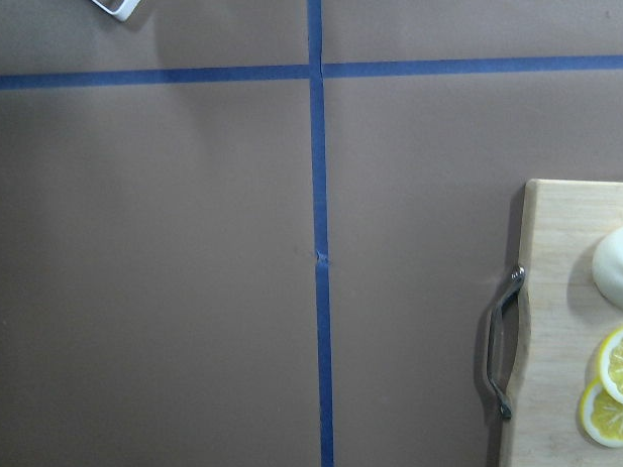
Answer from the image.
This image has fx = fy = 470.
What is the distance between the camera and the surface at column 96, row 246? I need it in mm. roughly 338 millimeters
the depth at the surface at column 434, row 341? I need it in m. roughly 0.35 meters
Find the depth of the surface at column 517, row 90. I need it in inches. roughly 13 inches
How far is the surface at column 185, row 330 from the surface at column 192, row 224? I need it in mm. roughly 79 millimeters
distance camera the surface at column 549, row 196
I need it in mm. roughly 321 millimeters
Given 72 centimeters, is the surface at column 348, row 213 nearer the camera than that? yes
